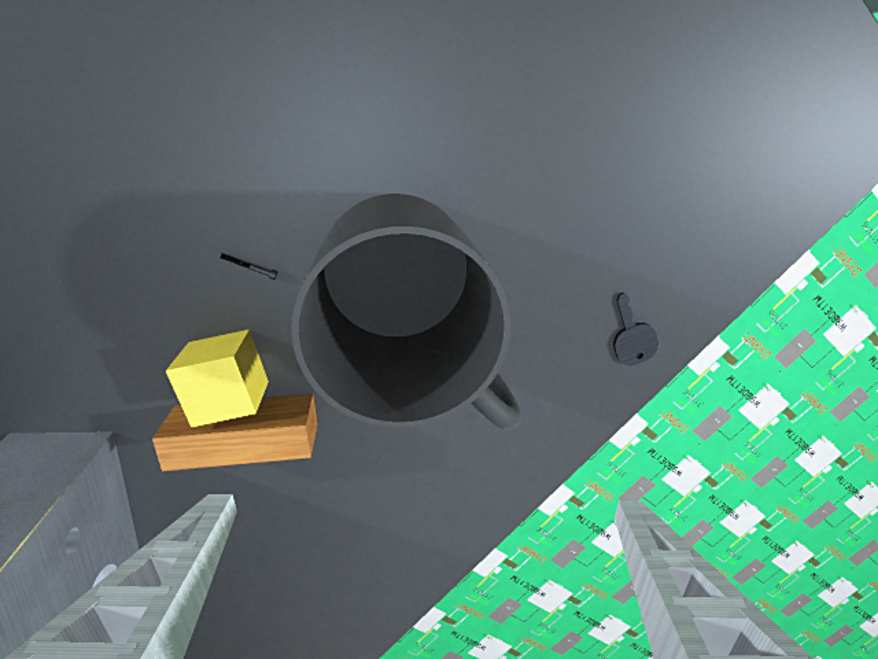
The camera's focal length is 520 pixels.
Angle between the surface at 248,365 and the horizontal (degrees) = 90
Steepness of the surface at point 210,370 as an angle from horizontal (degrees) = 1
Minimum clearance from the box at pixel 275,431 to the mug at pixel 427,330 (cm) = 4
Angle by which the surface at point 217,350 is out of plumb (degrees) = 0
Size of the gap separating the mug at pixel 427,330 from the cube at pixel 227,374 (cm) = 4
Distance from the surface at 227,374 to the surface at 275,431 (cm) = 4
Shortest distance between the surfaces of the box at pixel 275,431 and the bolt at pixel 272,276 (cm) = 7
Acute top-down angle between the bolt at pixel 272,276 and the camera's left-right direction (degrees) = 24
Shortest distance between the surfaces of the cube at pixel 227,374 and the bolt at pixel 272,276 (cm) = 3
